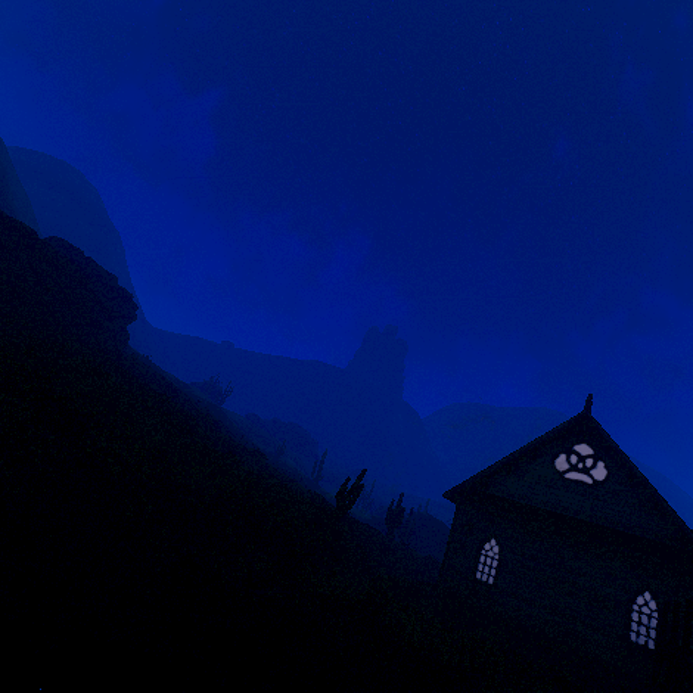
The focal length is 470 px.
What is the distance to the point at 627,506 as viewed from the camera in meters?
19.5

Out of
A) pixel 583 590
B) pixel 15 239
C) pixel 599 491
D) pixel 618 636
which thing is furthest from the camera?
pixel 15 239

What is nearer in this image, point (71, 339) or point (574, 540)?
point (574, 540)

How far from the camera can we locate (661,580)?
1792 centimetres

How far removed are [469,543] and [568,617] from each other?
4719 millimetres

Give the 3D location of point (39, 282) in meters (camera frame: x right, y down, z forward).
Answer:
(-20.65, -4.38, 31.82)

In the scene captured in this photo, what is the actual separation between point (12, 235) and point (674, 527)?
39.6 meters

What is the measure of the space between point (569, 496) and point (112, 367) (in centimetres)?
2496

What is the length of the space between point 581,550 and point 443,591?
6.31m

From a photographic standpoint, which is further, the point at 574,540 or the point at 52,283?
the point at 52,283

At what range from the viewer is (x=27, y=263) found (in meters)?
31.5

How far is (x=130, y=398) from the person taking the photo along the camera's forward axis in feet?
71.3

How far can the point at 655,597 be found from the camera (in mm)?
17752

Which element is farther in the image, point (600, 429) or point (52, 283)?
point (52, 283)

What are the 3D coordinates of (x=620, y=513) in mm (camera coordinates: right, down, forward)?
(11258, 6850, 19532)

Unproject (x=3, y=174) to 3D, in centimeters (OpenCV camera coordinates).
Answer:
(-3936, -1983, 5404)

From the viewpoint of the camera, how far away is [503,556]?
69.3ft

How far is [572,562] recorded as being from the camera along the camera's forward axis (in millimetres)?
19660

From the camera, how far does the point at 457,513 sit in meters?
23.0

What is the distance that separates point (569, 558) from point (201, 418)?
86.5 ft

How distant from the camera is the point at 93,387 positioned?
20.3 meters

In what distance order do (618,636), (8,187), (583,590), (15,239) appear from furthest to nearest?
1. (8,187)
2. (15,239)
3. (583,590)
4. (618,636)

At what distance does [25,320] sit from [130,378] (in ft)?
19.9
